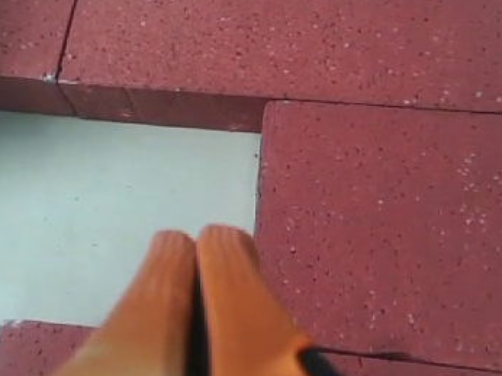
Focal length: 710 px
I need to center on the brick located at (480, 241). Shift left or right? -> right
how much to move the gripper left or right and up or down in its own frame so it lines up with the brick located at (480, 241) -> right: 12.7 cm, down: 10.3 cm
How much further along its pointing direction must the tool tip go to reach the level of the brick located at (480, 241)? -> 17.6 cm
